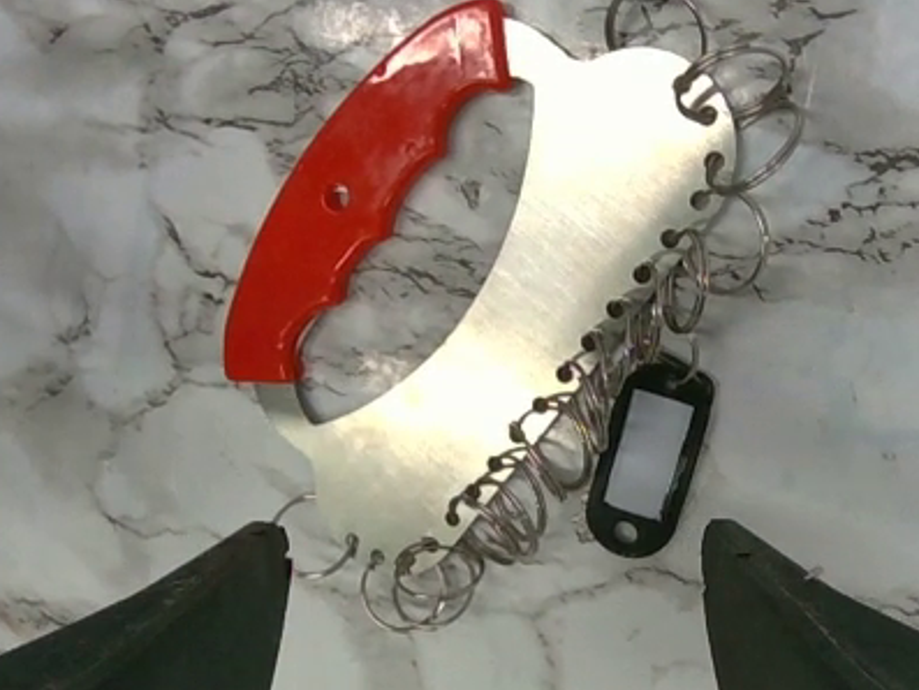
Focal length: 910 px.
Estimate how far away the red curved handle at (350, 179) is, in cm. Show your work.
Real size: about 2.8 cm
Endpoints: (309, 149), (397, 213)
Size in the image = sqrt((397 - 309)^2 + (213 - 149)^2) = 109 px
Distance from the camera = focal length * real size / size in the image = 910 * 2.8 / 109 = 23.4 cm
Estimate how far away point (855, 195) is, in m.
0.187
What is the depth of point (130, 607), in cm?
10.5
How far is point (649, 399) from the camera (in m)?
0.212
